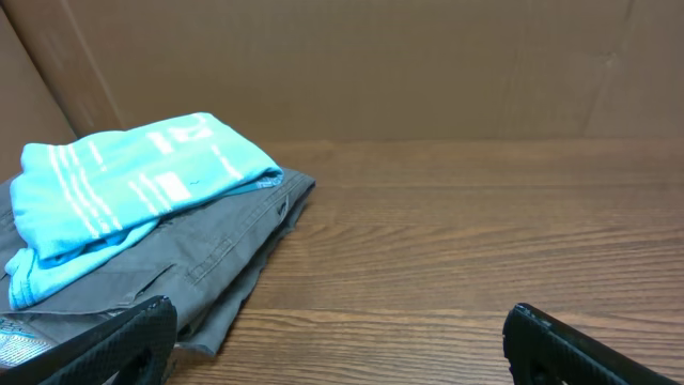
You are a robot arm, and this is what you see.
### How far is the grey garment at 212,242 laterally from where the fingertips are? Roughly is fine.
0.11 m left to line up with the grey garment at 212,242.

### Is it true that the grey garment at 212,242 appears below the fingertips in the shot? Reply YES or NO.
NO.

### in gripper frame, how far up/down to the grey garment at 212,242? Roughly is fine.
In the end effector's frame, the vertical correction needed to align with the grey garment at 212,242 is 0.09 m down.

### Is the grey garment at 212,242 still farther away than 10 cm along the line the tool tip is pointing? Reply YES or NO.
YES

